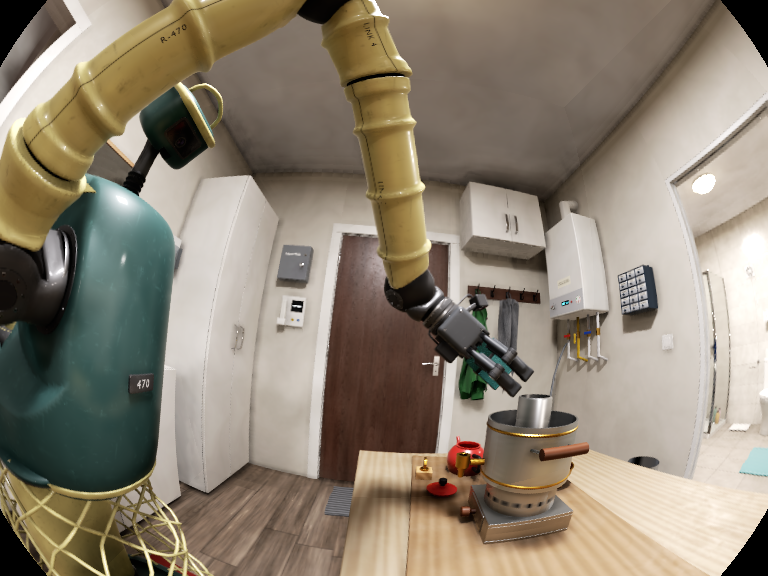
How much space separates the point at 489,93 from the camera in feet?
4.219

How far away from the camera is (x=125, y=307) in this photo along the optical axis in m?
0.240

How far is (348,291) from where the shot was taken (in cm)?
205.0

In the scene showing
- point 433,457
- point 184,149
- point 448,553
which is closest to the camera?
point 448,553

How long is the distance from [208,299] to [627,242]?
8.719 feet

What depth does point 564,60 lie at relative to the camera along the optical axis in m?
0.874

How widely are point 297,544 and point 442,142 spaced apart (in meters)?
2.734

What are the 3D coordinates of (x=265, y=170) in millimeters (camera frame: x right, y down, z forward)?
(-1157, -1148, 2260)

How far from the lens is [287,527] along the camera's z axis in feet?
3.185

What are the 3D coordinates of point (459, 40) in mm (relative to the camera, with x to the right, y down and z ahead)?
(408, -1337, 960)

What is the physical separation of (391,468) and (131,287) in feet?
2.244

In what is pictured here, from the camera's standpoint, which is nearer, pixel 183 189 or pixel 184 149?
pixel 184 149

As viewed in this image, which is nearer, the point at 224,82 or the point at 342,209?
the point at 224,82

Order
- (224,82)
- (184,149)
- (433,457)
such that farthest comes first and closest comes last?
(224,82) → (433,457) → (184,149)

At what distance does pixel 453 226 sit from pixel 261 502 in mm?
2529

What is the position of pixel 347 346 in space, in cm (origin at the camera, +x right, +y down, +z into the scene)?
(-27.2, 43.7, 194.8)

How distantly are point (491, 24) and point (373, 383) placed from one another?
2.414 meters

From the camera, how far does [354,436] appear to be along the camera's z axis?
1782 millimetres

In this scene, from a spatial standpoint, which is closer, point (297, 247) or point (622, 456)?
point (622, 456)

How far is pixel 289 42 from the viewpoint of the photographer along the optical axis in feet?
3.290

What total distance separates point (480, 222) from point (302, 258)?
1389 millimetres

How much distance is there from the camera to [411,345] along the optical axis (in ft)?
6.450

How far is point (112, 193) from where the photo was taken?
219 millimetres
